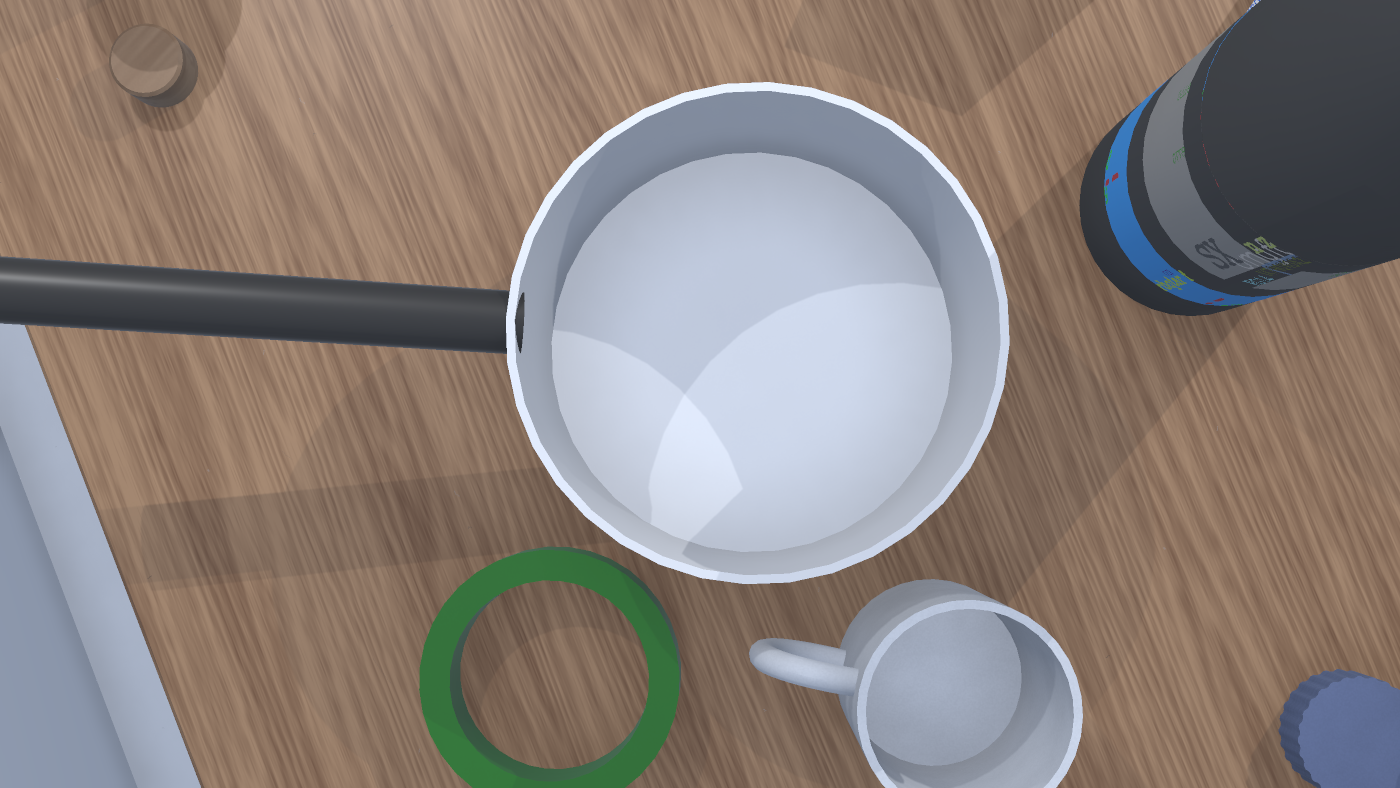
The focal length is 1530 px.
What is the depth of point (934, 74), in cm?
61.6
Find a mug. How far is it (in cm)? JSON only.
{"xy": [945, 689], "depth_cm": 60.1}
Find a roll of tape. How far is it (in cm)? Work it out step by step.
Pixel: (454, 633)
Edge pixels: (420, 667), (680, 667)
Span in the image = 680 − 420 = 260 px
Real span ≈ 9.9 cm
Depth = focal length × real span ÷ span in the image = 1530 × 9.9 ÷ 260 = 58.3 cm
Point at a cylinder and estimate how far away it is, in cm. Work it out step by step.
Pixel: (153, 65)
Edge pixels: (131, 94), (175, 36)
Span in the image = √((175 − 131)² + (94 − 36)²) = 73 px
Real span ≈ 2.9 cm
Depth = focal length × real span ÷ span in the image = 1530 × 2.9 ÷ 73 = 60.8 cm
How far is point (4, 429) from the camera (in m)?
1.334
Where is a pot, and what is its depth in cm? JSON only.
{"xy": [684, 329], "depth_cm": 60.9}
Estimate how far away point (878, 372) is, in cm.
60.7
